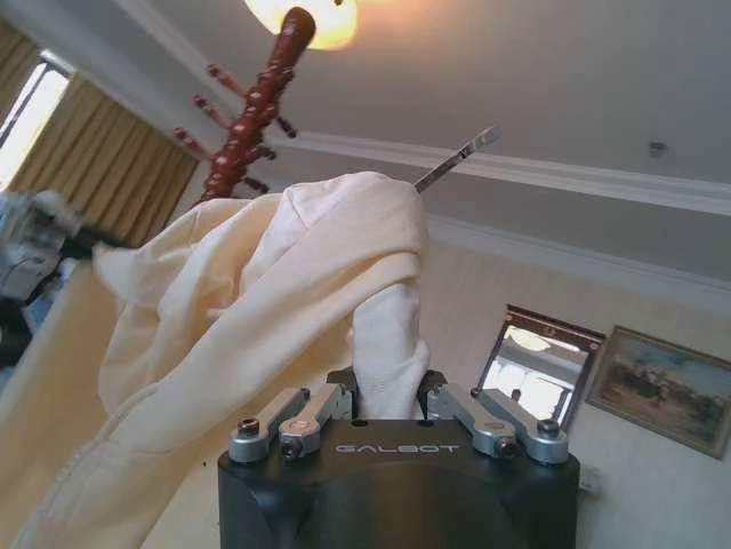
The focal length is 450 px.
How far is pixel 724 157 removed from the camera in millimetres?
2135

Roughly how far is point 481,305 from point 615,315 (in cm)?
101.4

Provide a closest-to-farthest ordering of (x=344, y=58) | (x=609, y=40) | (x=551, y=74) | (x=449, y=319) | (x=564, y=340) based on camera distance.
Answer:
(x=609, y=40) < (x=551, y=74) < (x=344, y=58) < (x=564, y=340) < (x=449, y=319)

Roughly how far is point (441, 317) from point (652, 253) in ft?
5.52

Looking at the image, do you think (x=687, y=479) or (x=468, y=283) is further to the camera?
(x=468, y=283)

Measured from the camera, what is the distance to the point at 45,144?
4.38 metres

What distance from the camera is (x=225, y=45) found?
3228mm

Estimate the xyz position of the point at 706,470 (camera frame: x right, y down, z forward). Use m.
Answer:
(2.162, 1.202, 2.761)

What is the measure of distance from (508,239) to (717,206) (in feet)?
5.59

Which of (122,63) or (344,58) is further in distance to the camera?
(122,63)

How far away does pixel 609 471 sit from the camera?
9.834 ft

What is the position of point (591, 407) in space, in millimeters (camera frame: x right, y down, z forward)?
(1661, 933, 3183)

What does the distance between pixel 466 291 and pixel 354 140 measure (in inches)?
64.46

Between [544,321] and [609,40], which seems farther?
[544,321]

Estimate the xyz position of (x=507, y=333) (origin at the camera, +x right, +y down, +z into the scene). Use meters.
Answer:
(1.197, 0.450, 3.609)

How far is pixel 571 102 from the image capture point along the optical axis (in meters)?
2.23

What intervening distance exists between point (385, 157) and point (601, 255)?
1.86 metres

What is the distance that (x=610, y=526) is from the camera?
9.481ft

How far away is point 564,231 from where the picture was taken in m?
3.37

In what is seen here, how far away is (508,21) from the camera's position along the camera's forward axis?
193.9cm

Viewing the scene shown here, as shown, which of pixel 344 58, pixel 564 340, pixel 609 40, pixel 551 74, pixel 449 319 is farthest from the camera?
pixel 449 319

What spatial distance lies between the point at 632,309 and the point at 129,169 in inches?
200.03

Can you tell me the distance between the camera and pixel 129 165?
4.95 meters
